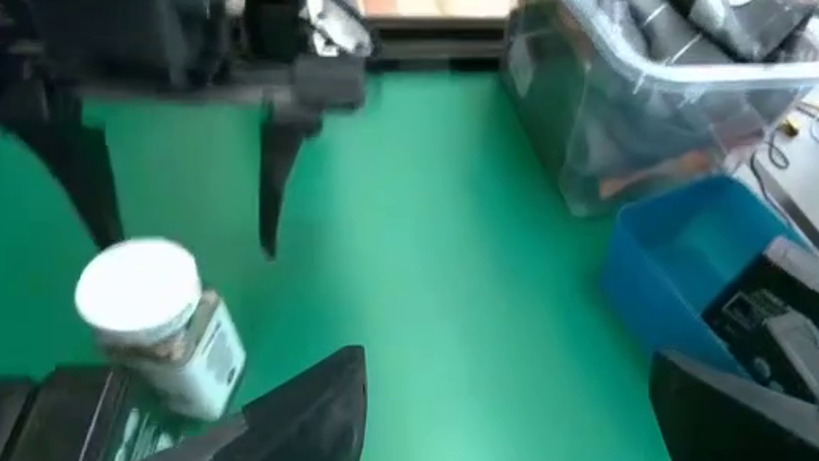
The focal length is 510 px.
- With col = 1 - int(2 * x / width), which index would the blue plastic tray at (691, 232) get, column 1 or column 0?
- Column 0.
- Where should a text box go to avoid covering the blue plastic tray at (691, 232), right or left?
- Left.
